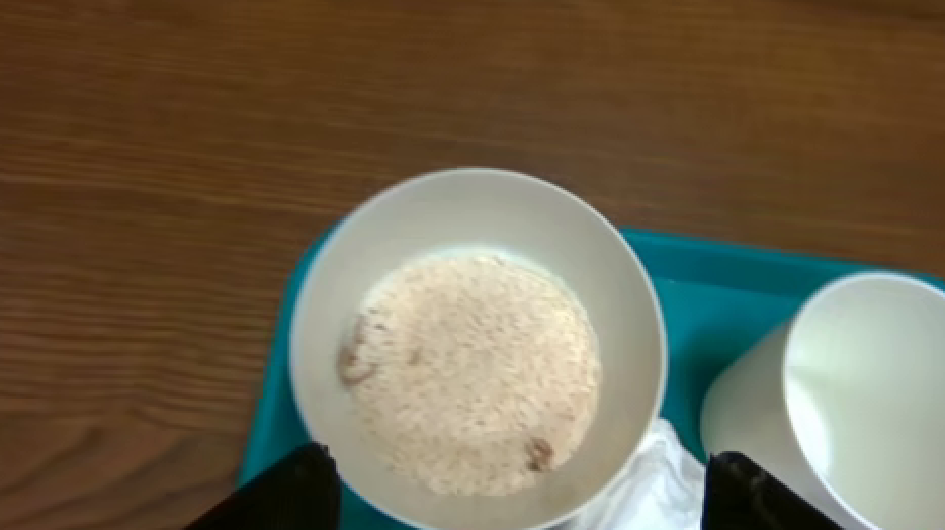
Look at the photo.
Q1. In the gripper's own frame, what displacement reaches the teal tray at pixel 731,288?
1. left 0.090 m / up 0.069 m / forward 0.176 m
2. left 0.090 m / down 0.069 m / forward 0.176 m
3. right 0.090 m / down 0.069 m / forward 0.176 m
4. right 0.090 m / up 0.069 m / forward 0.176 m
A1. 3. right 0.090 m / down 0.069 m / forward 0.176 m

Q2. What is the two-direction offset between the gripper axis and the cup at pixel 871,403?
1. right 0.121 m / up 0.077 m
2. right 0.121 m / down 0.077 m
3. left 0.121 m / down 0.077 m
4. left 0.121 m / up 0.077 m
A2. 2. right 0.121 m / down 0.077 m

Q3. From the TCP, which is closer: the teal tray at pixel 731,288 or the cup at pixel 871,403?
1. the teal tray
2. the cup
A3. 2. the cup

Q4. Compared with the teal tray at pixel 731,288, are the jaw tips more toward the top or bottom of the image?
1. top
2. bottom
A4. 2. bottom

